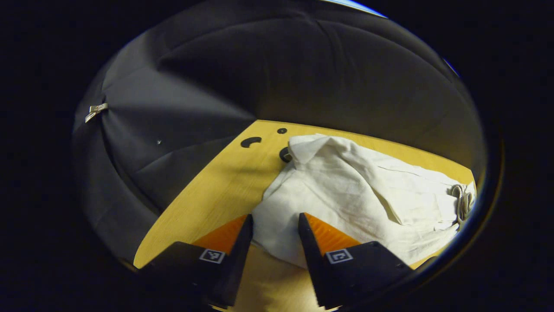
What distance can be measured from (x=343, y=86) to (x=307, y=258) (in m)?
0.278

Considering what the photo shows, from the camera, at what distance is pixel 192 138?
0.362 m

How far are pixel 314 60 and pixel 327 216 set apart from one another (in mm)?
257

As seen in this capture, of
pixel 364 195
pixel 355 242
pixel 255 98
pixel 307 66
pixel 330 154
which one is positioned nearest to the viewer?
pixel 355 242

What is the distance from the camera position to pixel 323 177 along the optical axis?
15.8 centimetres

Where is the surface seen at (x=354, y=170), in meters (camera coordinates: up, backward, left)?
(-0.015, -0.135, -0.085)

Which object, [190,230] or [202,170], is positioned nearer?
[190,230]

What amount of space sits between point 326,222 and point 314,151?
0.089 m

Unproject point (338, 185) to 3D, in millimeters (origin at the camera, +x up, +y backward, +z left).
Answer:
(-34, -141, -68)

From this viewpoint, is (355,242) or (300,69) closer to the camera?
(355,242)

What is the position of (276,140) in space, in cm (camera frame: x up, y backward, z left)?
(4.2, -27.9, 0.0)

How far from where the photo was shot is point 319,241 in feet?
0.265

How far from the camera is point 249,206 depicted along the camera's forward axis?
0.154 meters

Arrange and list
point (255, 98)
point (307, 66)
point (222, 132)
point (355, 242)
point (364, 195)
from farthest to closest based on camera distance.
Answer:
point (222, 132)
point (255, 98)
point (307, 66)
point (364, 195)
point (355, 242)

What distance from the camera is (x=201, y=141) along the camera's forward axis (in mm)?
378

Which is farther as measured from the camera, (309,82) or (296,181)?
(309,82)

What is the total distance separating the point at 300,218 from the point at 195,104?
1.215 ft

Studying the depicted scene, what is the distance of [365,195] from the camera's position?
0.116 meters

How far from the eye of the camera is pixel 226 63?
0.666 ft

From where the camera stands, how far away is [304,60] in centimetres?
17.5

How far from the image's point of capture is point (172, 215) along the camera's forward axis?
12.8 centimetres

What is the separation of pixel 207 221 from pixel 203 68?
1.091 feet

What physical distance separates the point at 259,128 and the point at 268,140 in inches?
2.57
